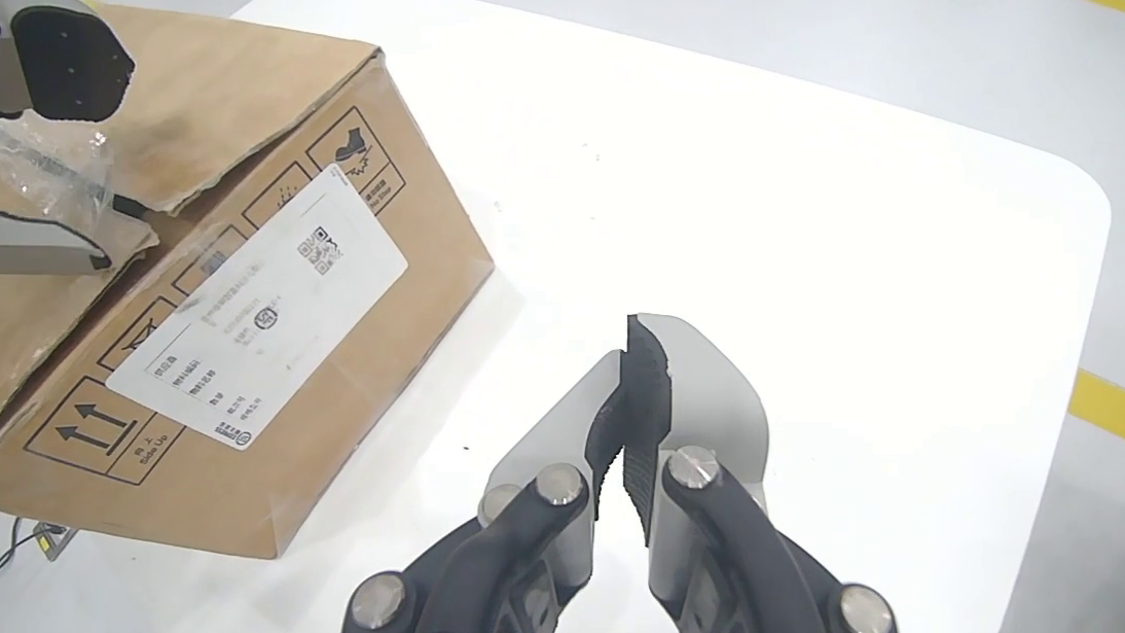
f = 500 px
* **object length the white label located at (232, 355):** 128 mm
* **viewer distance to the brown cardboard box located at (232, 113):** 218 mm
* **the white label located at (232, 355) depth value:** 222 mm
